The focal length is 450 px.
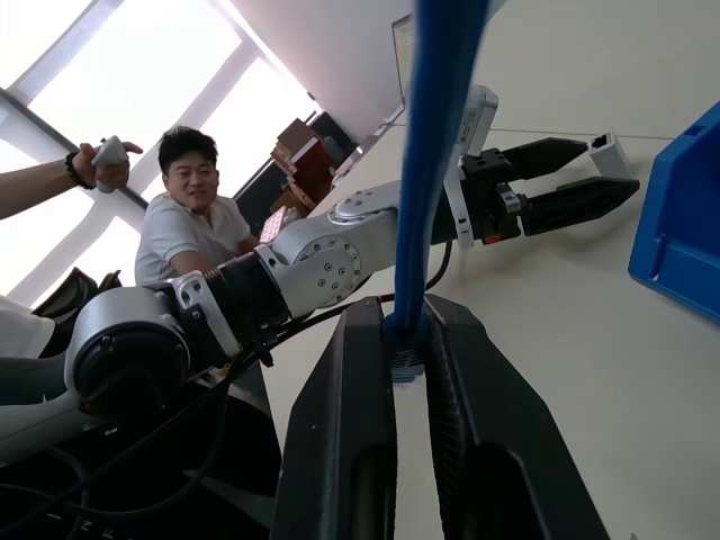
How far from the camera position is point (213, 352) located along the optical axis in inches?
11.39

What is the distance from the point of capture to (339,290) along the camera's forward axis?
0.307 meters

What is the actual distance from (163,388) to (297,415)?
0.228 metres

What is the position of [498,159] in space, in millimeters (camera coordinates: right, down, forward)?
(100, -77, 309)

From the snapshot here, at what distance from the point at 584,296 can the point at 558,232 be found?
2.59 inches

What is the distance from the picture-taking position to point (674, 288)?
0.630 feet

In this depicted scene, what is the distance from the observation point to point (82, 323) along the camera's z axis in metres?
0.260

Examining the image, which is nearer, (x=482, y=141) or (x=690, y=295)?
(x=690, y=295)

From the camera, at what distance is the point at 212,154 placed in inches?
45.67

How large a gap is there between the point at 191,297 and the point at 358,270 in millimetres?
111

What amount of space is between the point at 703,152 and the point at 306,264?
0.215m

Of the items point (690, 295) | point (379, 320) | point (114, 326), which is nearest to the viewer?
point (379, 320)

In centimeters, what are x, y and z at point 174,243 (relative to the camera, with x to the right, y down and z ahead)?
(-44.4, -6.5, 108.9)

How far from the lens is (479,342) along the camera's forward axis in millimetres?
74

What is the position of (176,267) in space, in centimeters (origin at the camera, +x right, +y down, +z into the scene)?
(-43.5, -0.7, 107.3)

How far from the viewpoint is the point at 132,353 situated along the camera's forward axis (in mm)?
244

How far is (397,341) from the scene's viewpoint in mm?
88

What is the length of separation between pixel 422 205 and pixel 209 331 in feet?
0.818

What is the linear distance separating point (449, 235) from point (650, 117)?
7.17 inches

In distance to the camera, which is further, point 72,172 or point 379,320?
point 72,172

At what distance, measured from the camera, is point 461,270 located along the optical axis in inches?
14.62

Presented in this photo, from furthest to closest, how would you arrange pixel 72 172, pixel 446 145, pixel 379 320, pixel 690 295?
pixel 72 172 > pixel 690 295 > pixel 379 320 > pixel 446 145

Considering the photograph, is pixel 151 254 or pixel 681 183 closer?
pixel 681 183
